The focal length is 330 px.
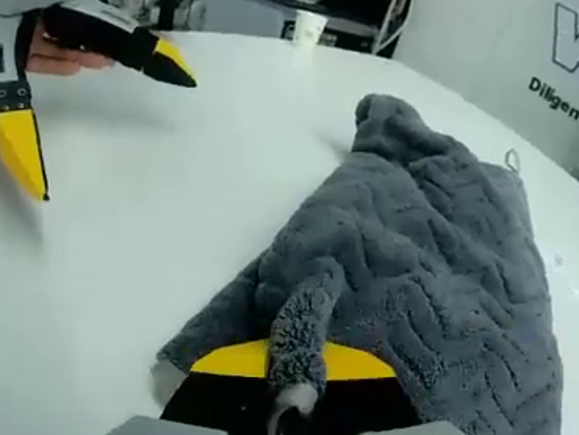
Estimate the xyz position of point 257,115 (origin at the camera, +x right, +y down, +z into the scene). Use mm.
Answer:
(-33, -105, 330)

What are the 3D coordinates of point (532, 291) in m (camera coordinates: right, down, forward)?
(0.159, 0.052, 0.171)

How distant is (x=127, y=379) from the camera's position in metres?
0.112

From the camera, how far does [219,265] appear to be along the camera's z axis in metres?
0.173

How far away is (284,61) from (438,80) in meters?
2.267

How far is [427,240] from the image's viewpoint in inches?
7.17

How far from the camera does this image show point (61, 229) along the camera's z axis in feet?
0.509

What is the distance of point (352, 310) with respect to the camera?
136mm

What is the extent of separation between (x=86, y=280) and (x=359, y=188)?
6.39 inches

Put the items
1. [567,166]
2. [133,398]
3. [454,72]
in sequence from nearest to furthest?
[133,398], [567,166], [454,72]

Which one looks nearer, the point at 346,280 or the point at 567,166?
the point at 346,280

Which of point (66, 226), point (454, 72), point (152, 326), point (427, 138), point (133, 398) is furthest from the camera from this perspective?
point (454, 72)

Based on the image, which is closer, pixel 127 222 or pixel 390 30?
pixel 127 222

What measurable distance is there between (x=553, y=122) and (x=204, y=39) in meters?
2.411

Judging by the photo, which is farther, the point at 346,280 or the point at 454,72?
the point at 454,72

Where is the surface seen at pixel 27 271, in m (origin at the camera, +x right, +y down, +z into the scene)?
(-0.132, 0.030, 0.128)

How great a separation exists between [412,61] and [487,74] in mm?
643

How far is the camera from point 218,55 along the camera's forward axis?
1.553ft

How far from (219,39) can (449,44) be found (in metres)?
2.302

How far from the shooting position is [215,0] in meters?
2.326

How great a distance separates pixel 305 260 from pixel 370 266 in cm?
3.2

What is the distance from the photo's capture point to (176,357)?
117 mm

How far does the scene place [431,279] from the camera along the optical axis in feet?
0.516
